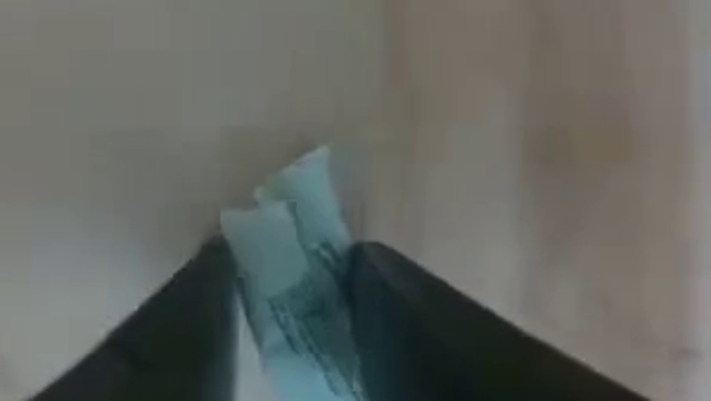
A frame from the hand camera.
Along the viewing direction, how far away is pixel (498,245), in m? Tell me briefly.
The depth of pixel (498,245) is 0.120 m.

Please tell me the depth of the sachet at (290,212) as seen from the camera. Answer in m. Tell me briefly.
The sachet at (290,212) sits 0.102 m from the camera.

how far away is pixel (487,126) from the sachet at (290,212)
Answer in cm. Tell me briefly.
A straight line from the sachet at (290,212) to pixel (487,126) would be 2.9 cm long.

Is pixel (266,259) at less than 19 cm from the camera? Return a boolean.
true

